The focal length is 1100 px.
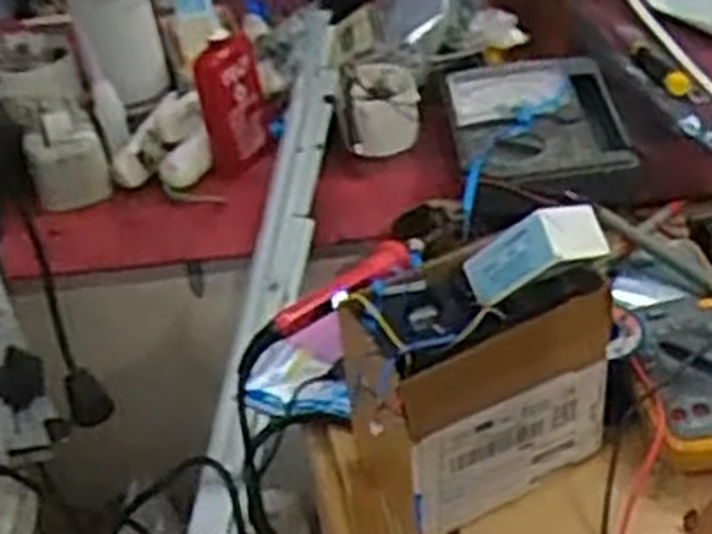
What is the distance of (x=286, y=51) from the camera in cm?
96.8

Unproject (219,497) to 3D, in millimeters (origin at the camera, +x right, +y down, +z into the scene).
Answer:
(-95, 162, 782)

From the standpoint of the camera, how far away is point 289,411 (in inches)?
28.69

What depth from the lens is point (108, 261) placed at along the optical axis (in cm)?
82.4

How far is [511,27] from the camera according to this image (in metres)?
0.87

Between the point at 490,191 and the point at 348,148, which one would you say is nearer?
the point at 490,191

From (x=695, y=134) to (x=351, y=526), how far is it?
0.41 meters

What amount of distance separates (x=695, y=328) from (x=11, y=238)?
1.566 ft

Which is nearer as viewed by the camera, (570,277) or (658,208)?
(570,277)

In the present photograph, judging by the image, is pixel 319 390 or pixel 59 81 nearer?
pixel 319 390

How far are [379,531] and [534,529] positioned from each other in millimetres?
89

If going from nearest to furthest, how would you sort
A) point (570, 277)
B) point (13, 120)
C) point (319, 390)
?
point (570, 277) < point (319, 390) < point (13, 120)

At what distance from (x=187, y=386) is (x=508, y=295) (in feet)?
1.52

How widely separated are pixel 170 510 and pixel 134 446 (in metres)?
0.16

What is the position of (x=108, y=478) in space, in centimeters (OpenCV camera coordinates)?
(-22.2, 19.0, 100.8)

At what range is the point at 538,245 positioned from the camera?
587 millimetres

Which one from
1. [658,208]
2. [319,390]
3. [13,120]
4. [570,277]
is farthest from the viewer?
[13,120]

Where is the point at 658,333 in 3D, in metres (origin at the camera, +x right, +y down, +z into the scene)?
(0.191, 0.042, 0.688)

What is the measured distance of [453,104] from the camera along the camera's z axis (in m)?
0.86

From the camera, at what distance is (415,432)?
58.2 centimetres

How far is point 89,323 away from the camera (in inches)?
34.75

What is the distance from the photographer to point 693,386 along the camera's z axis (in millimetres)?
654

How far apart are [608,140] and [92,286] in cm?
40.3
